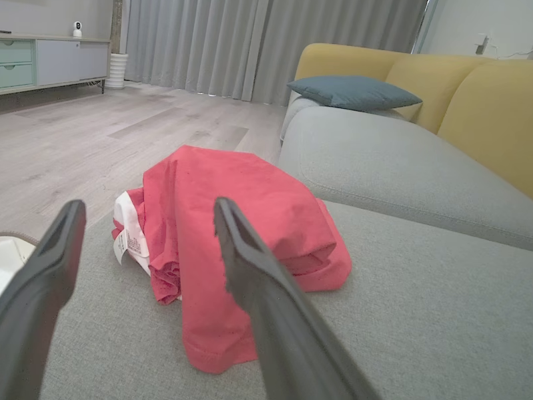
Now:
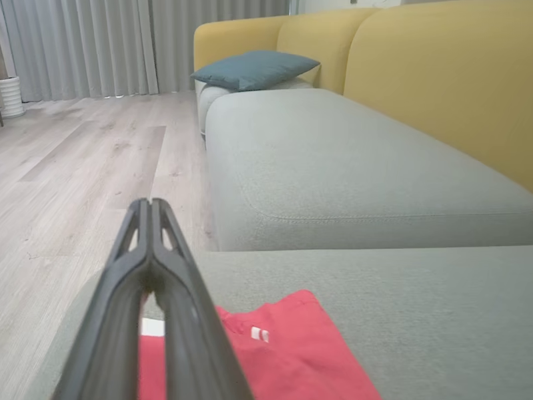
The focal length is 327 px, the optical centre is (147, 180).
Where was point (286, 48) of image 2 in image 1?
[394, 81]
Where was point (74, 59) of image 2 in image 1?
[181, 50]
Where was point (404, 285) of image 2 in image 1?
[402, 226]
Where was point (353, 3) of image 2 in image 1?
[478, 53]
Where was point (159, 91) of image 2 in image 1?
[252, 99]
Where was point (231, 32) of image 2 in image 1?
[341, 56]
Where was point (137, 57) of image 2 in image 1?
[240, 62]
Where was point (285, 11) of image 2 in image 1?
[406, 49]
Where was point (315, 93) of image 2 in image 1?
[407, 125]
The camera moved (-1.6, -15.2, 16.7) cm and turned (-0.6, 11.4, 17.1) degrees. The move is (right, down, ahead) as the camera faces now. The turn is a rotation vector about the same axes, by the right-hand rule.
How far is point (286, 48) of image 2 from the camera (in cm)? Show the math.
Match in image 1: (394, 81)
Lens distortion: too large to triangulate
Depth ≈ 221.7 cm
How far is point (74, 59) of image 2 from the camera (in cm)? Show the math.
Match in image 1: (181, 50)
Lens distortion: small
With the camera's turn undone = (181, 50) rotated by (0.6, -11.4, -17.1) degrees = (76, 50)
Parallax in y = 50 - 59 = -9 px, too small to triangulate
Depth ≈ 364.9 cm
